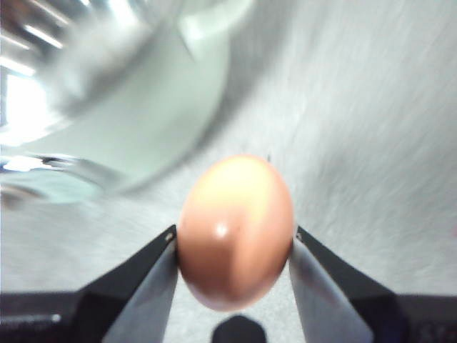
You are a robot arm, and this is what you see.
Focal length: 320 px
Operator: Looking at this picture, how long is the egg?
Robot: 5.6 cm
